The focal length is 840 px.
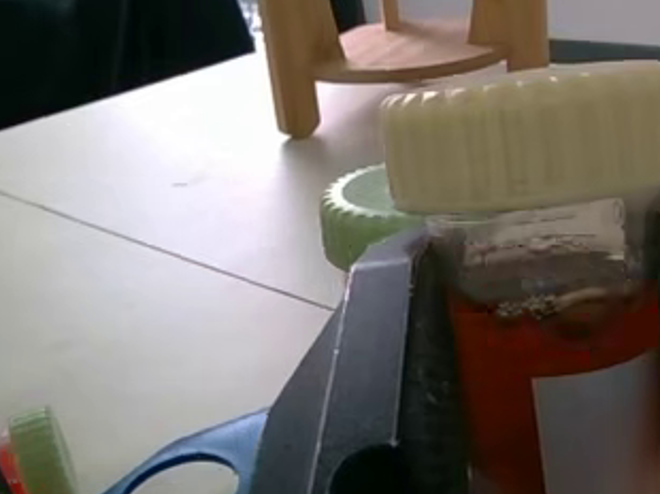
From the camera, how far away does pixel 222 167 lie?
22.25 inches

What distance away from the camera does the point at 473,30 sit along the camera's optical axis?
59.0cm

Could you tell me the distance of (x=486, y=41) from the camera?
1.926 ft

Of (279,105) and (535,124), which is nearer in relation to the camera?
(535,124)

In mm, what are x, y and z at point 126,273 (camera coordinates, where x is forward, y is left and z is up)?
(433, 99, -13)

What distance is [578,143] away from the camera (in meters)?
0.076

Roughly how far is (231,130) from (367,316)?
0.558m

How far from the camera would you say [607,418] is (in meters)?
0.085

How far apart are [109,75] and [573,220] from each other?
984 millimetres

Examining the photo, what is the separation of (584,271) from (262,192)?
0.441 m

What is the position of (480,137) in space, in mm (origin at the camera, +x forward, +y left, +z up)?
(78, -14, 10)

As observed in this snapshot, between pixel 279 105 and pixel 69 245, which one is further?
pixel 279 105

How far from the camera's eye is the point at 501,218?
84mm

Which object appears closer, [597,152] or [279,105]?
[597,152]

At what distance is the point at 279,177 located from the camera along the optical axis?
538 mm

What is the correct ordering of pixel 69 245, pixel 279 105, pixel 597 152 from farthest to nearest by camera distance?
pixel 279 105 → pixel 69 245 → pixel 597 152

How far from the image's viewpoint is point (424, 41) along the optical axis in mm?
632

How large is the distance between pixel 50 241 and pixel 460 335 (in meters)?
0.421

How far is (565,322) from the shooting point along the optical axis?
8.4cm

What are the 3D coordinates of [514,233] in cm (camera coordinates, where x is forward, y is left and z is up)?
(8.4, -1.9, 0.1)

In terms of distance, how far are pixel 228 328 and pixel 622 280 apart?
30.1 cm

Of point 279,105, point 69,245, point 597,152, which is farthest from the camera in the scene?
point 279,105

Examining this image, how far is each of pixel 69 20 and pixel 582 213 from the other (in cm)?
97.4
